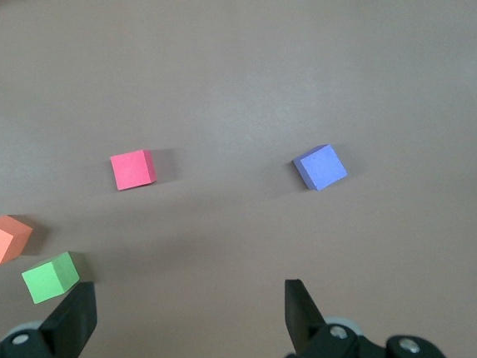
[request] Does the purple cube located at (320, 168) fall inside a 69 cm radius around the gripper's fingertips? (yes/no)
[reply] yes
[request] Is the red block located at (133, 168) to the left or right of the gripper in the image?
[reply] left
